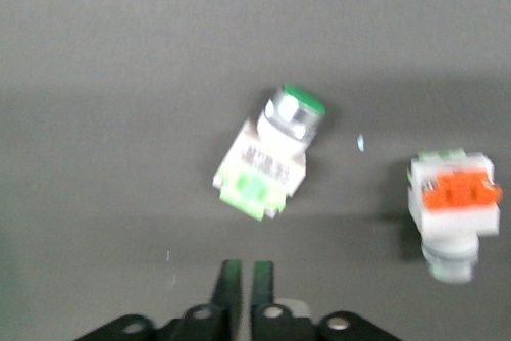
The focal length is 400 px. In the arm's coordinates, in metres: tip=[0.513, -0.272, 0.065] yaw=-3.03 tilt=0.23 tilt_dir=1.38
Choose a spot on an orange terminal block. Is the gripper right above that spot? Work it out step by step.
Orange terminal block: at (457, 189)
Where the gripper would land: (264, 221)
Offset right in the image ≈ 0.095 m
Offset up in the image ≈ 0.035 m
Image right, in the arm's axes = (cos(yaw), sin(yaw)) = (cos(-3.03), sin(-3.03)) = (-0.994, -0.111)
Image up, in the arm's axes = (-sin(yaw), cos(yaw)) = (0.111, -0.994)
Move = offset right * image right + offset up * image up = 0.095 * (-0.994, -0.111) + 0.035 * (0.111, -0.994) = (-0.091, -0.045) m
Target = tip + move = (0.513, -0.272) + (-0.091, -0.045) = (0.422, -0.317) m
Length of the move = sqrt((-0.091)^2 + (-0.045)^2) = 0.102 m
Lined up (within 0.02 m)? 0.102 >= 0.02, so no
